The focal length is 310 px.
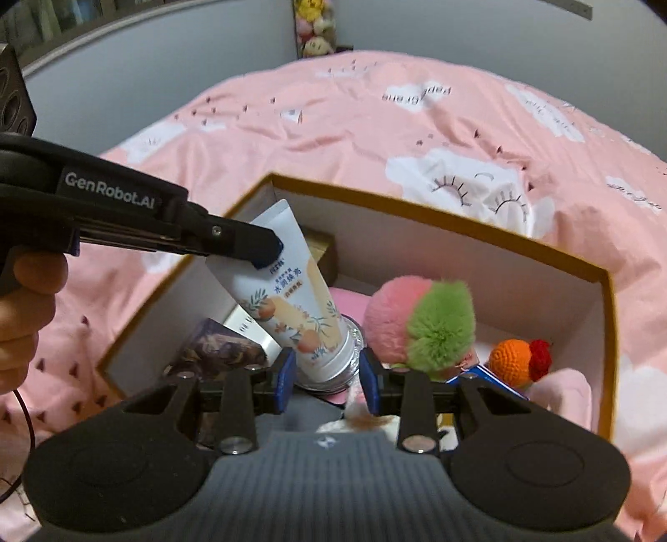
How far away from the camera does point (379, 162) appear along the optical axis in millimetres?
396

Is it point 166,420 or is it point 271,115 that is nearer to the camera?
point 166,420

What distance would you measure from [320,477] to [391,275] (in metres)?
0.254

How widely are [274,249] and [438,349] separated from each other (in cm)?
12.7

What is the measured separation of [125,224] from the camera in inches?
3.18

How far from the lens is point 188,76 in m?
1.223

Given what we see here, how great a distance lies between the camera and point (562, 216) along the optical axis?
0.886 ft

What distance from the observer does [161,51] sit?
1.022 metres

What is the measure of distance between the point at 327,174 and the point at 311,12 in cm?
196.1

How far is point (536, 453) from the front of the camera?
4.6 centimetres

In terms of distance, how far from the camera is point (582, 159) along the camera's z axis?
0.457 meters

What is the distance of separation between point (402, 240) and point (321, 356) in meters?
0.116

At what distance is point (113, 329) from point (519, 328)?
0.398 metres

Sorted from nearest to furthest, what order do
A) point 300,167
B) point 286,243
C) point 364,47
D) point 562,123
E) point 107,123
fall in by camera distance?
point 286,243, point 300,167, point 562,123, point 107,123, point 364,47

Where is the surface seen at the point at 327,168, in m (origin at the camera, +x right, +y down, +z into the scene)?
(0.000, -0.153, 0.408)

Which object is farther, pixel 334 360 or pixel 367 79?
pixel 367 79

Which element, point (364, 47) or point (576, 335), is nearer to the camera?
point (576, 335)

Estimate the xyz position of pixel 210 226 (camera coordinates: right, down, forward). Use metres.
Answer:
(-0.046, -0.021, 0.115)

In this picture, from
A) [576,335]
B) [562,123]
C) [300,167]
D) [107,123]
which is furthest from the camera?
[107,123]

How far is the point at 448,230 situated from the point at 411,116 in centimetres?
46.8

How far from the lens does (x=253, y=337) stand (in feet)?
0.855

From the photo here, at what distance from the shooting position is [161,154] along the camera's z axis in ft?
1.235

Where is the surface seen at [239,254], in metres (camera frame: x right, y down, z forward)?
(-0.040, -0.012, 0.135)
